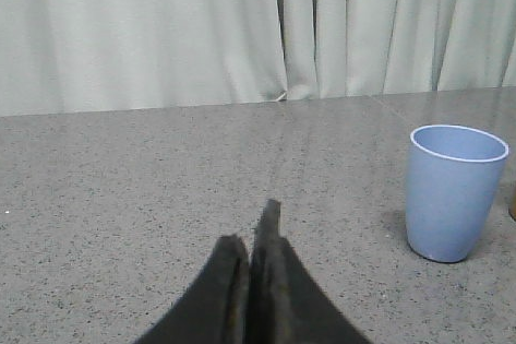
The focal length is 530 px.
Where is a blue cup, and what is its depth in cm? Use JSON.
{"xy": [455, 161], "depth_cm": 41.8}
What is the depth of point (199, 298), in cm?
9.0
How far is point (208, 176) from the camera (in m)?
0.612
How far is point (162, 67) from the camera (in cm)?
79.7
